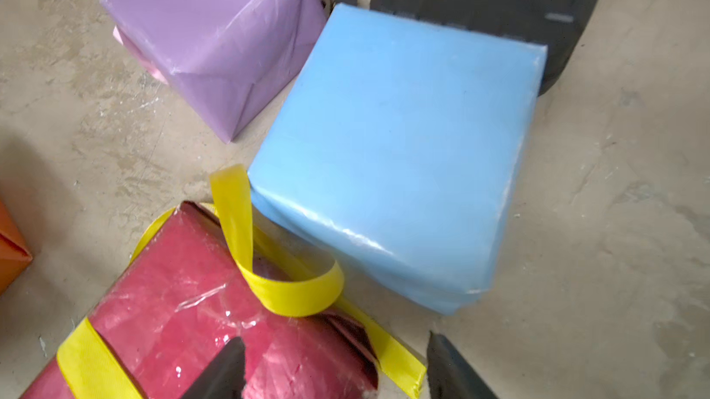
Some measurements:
Operator: If the photo were flipped horizontally, which side would the red box at pixel x=182, y=303 be on, left or right?
Robot: Right
Operator: Suppose the right side of the image were blacked out. Would the part of the red box at pixel x=182, y=303 be hidden?
Robot: No
